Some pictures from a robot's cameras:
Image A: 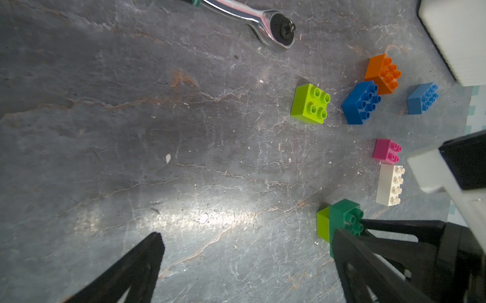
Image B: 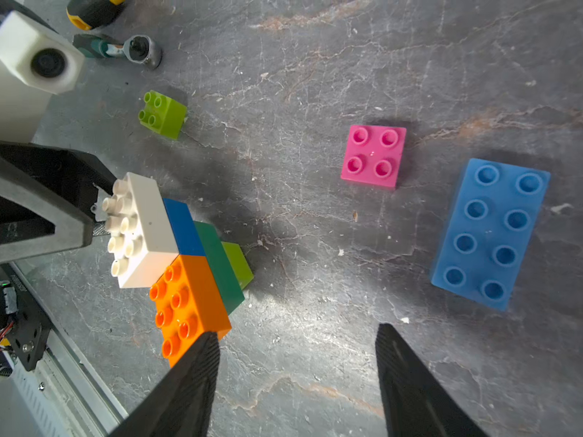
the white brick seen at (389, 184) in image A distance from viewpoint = 0.28 m.
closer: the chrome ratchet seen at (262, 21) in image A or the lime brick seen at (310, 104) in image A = The chrome ratchet.
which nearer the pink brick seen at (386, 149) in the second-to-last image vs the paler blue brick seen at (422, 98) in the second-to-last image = The pink brick.
